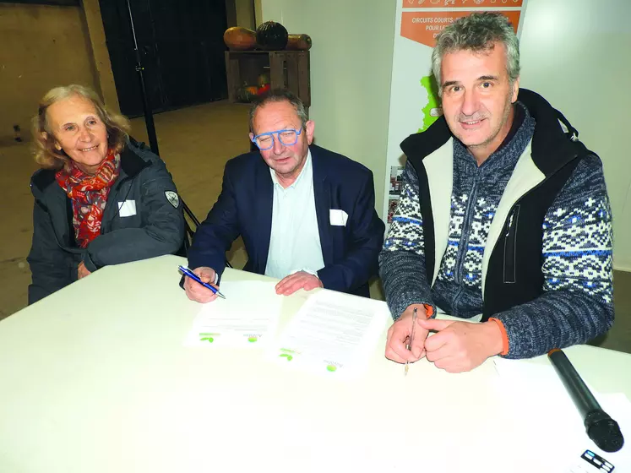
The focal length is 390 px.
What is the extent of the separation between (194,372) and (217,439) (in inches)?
8.6

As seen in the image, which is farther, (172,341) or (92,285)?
(92,285)

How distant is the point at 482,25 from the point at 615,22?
1847 mm

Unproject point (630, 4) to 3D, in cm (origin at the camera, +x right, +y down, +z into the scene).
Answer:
(180, -132, 223)

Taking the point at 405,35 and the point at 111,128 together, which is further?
the point at 405,35

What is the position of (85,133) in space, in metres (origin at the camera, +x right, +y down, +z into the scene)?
(-1.04, -0.46, 1.77)

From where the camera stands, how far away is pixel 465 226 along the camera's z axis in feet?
4.47

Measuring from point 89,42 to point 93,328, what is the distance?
824cm

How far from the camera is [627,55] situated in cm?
235

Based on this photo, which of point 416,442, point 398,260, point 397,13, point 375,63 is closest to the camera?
point 416,442

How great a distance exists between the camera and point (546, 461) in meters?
0.76

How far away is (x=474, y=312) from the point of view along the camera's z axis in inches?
59.3

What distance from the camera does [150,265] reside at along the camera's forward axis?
5.13ft

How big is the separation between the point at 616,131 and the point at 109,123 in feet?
9.88

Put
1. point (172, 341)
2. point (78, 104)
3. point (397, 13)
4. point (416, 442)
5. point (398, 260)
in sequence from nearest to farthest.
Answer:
point (416, 442)
point (172, 341)
point (398, 260)
point (78, 104)
point (397, 13)

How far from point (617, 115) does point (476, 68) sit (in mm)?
1992

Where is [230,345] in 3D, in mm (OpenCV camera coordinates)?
(-239, 304, 1097)

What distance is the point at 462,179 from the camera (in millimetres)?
1375

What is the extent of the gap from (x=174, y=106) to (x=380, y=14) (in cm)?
842

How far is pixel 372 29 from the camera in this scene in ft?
8.83

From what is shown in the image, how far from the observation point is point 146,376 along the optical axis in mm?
1010

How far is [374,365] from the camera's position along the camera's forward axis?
3.31ft
